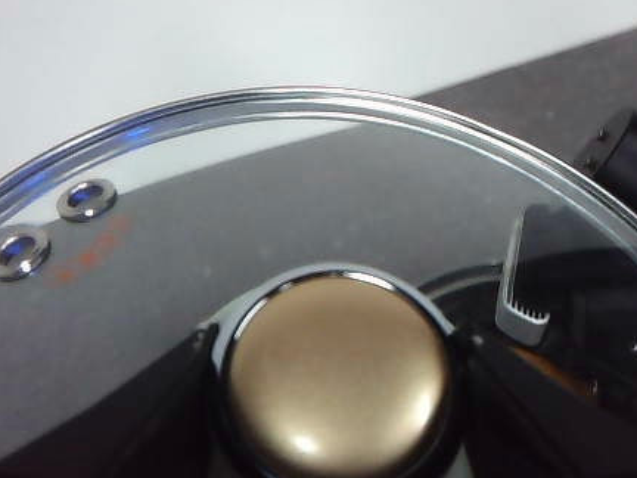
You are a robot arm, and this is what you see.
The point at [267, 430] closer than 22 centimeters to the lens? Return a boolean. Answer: true
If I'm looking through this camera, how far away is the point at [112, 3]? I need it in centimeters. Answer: 71.5 centimeters
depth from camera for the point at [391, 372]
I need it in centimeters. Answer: 11.8 centimeters
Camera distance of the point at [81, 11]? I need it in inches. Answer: 27.9 inches
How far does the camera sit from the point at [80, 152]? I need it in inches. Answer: 9.0 inches
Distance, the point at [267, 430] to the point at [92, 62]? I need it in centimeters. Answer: 71.7 centimeters
